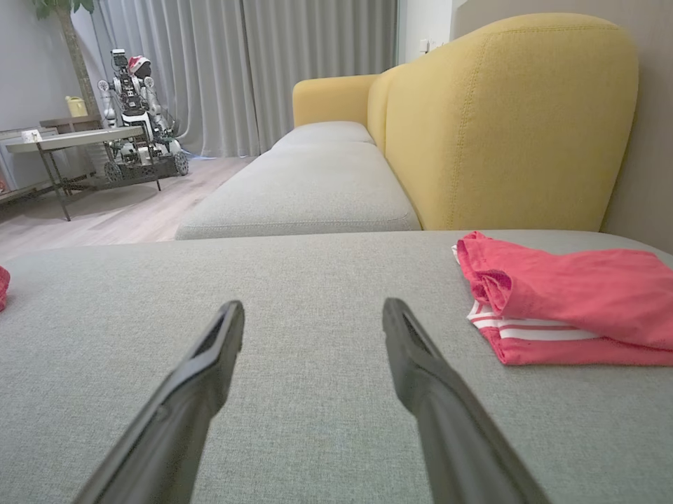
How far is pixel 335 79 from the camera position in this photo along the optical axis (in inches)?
106.44

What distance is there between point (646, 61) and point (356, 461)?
713mm

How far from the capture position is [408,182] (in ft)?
3.180

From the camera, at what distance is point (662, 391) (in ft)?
0.813

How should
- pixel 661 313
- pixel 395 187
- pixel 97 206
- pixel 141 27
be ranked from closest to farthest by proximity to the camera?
pixel 661 313
pixel 395 187
pixel 97 206
pixel 141 27

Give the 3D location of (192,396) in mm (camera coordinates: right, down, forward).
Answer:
(-30, 30, 71)

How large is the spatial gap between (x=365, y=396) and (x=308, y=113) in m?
2.844

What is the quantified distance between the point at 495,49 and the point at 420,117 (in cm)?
26.9

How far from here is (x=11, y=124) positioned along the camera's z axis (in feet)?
7.692

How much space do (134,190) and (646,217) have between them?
2.959 metres

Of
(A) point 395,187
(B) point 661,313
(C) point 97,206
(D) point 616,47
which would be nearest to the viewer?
(B) point 661,313

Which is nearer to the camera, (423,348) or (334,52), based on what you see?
(423,348)

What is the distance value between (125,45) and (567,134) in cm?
425.2

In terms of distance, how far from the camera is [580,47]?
0.547 m

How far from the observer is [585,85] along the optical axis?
1.842ft

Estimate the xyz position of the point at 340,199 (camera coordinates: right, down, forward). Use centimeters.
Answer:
(0.9, -11.9, 79.9)

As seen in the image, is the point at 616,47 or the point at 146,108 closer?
the point at 616,47

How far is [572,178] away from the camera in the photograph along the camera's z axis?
24.53 inches

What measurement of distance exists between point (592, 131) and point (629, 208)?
149mm

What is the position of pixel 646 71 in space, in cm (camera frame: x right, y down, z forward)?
(47.7, -28.0, 55.4)

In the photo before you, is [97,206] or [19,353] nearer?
[19,353]

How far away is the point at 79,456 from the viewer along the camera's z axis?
0.221 m

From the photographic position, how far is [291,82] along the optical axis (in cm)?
355.2
